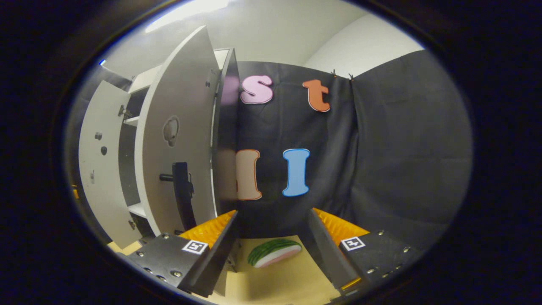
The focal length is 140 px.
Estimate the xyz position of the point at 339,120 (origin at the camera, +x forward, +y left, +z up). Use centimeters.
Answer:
(83.0, -47.0, 28.1)

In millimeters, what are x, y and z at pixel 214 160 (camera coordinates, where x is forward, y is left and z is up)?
(357, 159, -15)

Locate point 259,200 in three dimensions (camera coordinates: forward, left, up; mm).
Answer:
(773, 74, -302)

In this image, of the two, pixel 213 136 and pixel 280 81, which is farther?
pixel 280 81

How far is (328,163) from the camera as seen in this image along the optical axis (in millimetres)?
825

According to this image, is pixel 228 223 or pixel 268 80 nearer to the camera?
pixel 228 223

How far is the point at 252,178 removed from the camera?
757 mm

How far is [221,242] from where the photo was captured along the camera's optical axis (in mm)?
79

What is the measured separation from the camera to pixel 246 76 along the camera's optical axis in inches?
28.54

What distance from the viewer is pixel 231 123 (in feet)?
1.845

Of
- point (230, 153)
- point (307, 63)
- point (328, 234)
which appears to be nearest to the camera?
point (328, 234)

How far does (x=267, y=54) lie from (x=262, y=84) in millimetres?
1514

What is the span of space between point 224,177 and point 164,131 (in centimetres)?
30.8

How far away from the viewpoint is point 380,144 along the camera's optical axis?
0.637m

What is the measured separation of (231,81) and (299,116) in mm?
470

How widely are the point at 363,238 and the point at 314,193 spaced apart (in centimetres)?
82.2

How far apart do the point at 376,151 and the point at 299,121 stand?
1.787ft

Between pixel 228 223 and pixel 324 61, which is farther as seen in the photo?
pixel 324 61

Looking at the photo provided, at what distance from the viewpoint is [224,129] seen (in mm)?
442

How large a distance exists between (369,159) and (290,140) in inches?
21.74

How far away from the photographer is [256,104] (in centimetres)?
74.0

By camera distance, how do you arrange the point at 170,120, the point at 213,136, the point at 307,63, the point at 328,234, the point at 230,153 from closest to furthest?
the point at 328,234
the point at 170,120
the point at 213,136
the point at 230,153
the point at 307,63

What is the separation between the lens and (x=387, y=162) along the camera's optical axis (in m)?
0.584
